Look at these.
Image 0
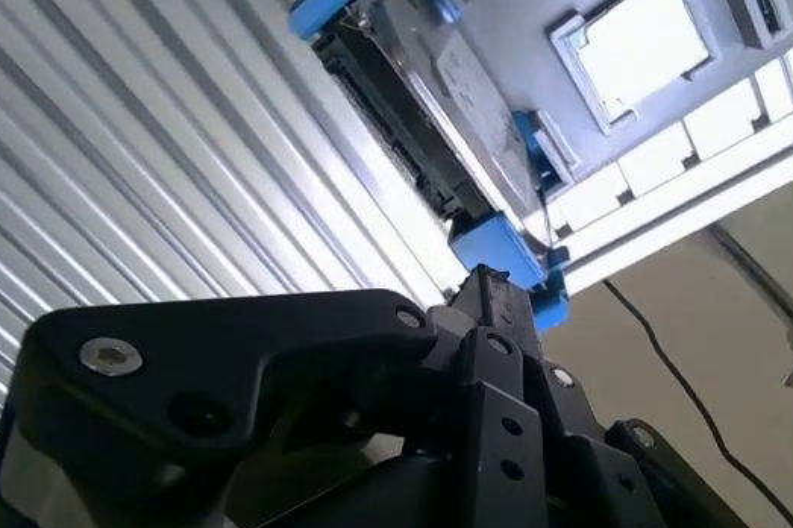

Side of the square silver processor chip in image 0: right.
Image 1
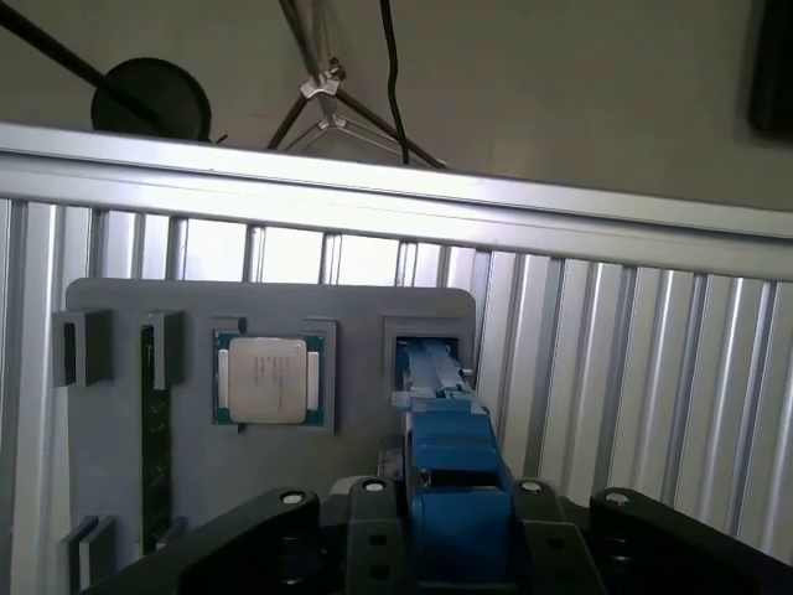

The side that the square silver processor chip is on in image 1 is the left.
